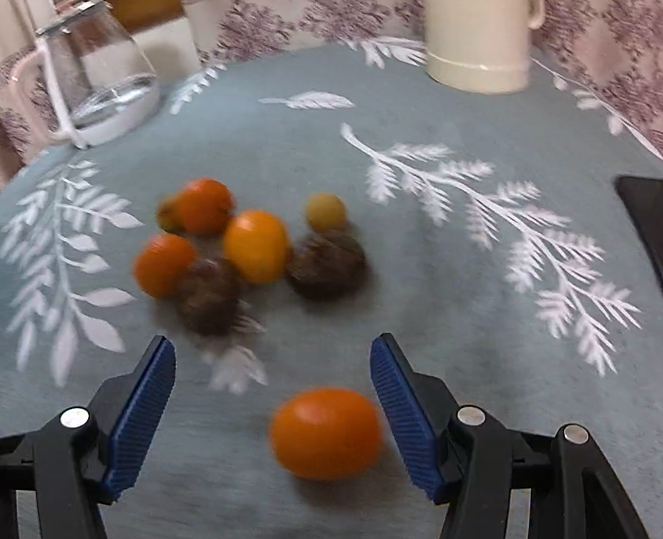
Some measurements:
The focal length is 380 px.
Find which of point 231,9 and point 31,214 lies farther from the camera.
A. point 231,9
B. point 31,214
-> A.
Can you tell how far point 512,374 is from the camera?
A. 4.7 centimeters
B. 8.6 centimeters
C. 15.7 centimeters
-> C.
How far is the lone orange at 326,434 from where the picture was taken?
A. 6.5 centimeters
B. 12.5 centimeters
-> B.
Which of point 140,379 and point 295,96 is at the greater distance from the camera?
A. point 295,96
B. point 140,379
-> A.
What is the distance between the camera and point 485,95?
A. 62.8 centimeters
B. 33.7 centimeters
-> B.
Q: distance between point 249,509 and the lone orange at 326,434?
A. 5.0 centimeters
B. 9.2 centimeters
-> A.
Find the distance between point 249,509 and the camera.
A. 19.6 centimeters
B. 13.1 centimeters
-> B.
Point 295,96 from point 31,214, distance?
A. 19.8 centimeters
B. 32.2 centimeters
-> B.
